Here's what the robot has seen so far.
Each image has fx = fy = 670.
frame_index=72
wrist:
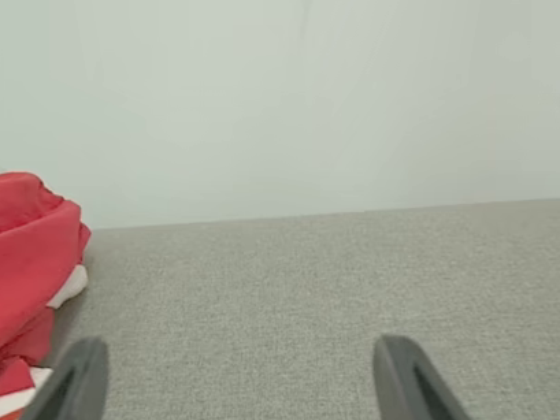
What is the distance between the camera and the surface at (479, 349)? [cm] 28.7 cm
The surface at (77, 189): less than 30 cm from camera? no
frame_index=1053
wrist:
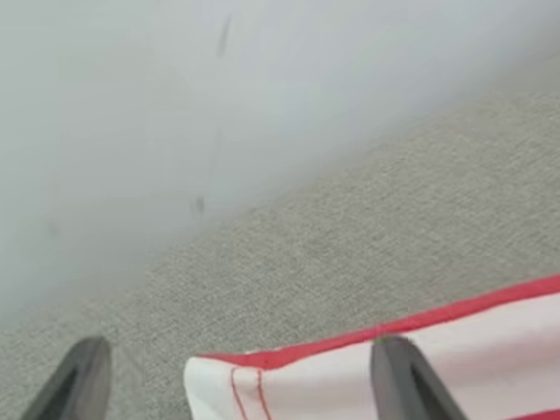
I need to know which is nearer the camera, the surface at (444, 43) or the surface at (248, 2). the surface at (248, 2)
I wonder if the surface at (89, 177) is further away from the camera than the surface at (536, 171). yes
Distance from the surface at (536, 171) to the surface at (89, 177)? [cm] 21.4 cm
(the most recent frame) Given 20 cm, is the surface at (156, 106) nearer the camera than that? no
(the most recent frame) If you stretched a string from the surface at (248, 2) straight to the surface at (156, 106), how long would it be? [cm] 7.5 cm
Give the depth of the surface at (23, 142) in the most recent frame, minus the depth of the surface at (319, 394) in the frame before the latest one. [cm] 4.9 cm
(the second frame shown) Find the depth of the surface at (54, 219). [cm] 33.7 cm
